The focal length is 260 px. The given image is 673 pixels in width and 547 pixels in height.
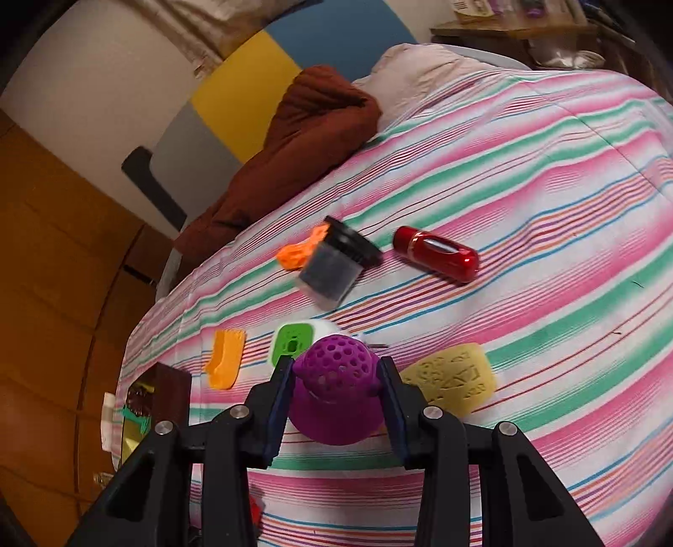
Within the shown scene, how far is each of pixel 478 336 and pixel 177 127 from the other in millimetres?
1113

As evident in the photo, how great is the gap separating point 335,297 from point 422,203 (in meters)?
0.121

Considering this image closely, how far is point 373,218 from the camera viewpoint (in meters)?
0.252

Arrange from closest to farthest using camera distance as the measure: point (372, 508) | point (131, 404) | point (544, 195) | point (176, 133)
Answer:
point (372, 508) < point (544, 195) < point (131, 404) < point (176, 133)

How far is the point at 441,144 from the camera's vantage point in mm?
242

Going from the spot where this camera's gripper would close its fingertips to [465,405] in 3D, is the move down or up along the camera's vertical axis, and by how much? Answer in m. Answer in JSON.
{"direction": "down", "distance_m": 0.022}

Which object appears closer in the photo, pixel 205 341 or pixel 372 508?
pixel 372 508

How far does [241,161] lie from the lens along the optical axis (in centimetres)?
80.3

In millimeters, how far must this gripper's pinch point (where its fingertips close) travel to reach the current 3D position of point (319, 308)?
113

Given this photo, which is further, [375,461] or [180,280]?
[180,280]

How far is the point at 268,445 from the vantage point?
2.68 inches

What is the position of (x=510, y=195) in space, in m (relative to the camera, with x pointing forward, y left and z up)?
(0.170, -0.149, 0.083)

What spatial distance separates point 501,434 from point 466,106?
1.224 feet

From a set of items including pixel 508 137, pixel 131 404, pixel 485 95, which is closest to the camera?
pixel 508 137

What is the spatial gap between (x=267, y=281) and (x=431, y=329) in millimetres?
206

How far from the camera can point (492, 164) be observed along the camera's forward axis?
0.631 ft

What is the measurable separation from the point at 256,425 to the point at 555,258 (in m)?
0.199

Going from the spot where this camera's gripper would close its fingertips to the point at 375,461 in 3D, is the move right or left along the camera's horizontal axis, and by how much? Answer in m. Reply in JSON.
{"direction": "right", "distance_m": 0.026}

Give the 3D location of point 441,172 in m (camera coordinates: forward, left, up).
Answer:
(0.225, -0.108, 0.123)

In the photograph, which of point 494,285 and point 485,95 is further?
point 485,95

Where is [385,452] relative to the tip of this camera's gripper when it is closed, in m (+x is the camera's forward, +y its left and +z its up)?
(0.013, -0.031, -0.066)

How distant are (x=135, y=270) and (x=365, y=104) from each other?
4.553 ft

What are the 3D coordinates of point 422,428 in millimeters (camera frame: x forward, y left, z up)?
(72, -28, -44)

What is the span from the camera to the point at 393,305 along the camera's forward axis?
196 mm

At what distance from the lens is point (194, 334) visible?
1.205 feet

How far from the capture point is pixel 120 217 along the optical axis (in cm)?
107.7

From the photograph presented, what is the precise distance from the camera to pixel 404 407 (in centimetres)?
8.1
